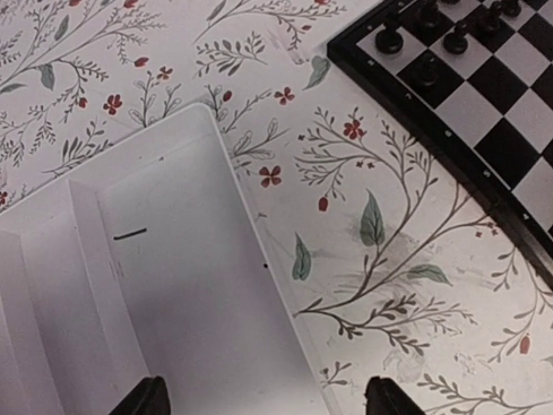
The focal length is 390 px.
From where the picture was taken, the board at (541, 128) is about 19.3 centimeters away.
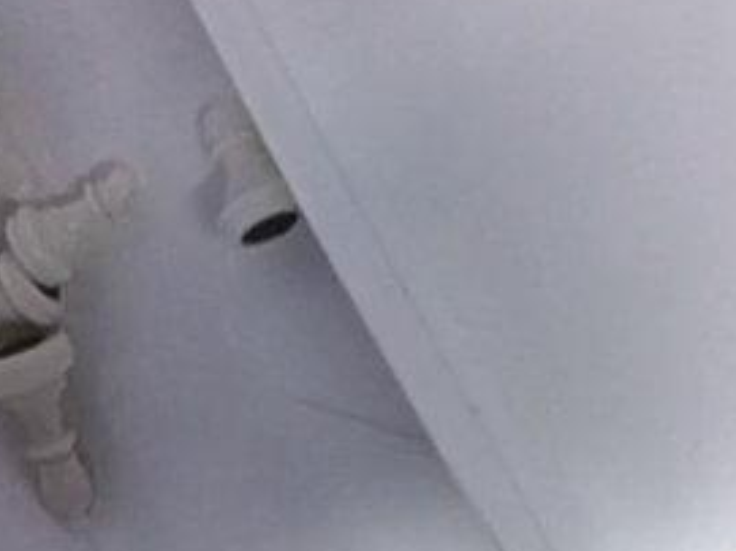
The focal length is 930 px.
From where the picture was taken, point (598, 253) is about 15.1 centimeters away.
